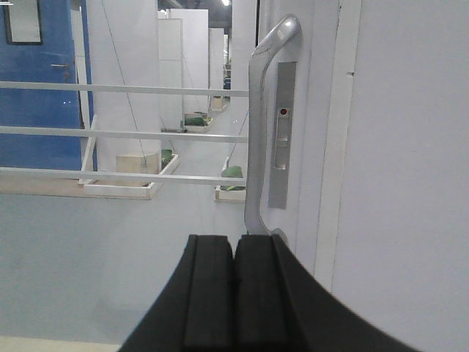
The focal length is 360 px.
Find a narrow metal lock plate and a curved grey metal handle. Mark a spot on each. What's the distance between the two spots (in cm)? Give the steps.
Narrow metal lock plate: at (286, 69), depth: about 48.7 cm
Curved grey metal handle: at (287, 27), depth: about 46.1 cm
Gap across the image: about 4.5 cm
Depth gap = 48.7 - 46.1 = 2.6 cm
Distance = sqrt(gap across the image^2 + depth gap^2) = sqrt(4.5^2 + 2.6^2) = 5.2 cm
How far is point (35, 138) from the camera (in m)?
0.556
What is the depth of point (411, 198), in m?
0.548
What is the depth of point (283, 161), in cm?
52.5
